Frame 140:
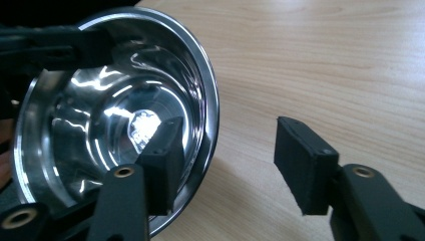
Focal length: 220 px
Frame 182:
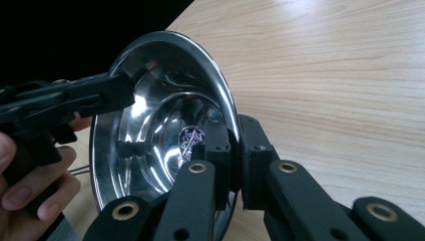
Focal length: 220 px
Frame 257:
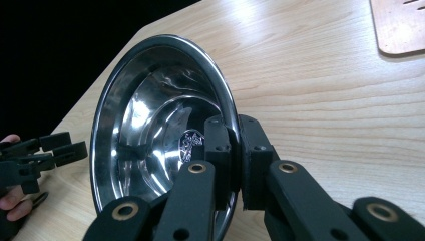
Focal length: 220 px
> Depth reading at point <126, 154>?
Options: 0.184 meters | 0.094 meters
0.184 meters
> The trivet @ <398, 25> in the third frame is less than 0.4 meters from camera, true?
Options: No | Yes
Yes
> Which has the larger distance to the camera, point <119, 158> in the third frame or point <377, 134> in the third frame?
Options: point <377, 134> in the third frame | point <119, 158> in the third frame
point <119, 158> in the third frame
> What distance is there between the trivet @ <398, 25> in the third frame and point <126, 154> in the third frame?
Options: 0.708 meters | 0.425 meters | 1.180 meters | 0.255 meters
0.255 meters
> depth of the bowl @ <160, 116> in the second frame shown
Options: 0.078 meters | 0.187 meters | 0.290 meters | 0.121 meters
0.187 meters
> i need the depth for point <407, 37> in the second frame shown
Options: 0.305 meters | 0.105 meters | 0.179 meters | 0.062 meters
0.179 meters
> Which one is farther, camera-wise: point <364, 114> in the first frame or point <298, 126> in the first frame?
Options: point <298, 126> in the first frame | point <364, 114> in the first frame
point <364, 114> in the first frame
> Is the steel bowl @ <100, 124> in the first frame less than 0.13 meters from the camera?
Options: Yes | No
No
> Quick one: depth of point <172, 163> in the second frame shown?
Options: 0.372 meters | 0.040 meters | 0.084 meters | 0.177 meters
0.177 meters
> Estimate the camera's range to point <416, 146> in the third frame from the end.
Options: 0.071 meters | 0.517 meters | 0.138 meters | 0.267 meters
0.138 meters
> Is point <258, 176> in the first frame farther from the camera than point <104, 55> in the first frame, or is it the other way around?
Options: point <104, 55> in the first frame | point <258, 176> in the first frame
point <258, 176> in the first frame
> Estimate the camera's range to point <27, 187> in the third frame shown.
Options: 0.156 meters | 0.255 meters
0.255 meters
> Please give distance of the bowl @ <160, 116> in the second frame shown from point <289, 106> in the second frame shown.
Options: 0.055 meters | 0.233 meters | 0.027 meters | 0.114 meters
0.114 meters
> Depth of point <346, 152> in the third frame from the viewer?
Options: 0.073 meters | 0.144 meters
0.144 meters
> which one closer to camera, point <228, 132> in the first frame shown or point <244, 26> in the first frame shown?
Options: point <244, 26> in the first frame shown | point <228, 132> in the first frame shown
point <228, 132> in the first frame shown
